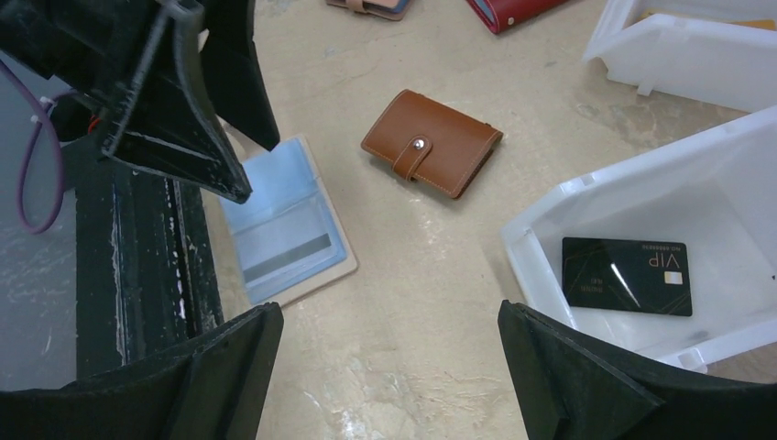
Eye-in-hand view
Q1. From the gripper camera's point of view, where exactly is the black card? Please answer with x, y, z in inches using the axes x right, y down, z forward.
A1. (6.7, 1.5, 11.5)

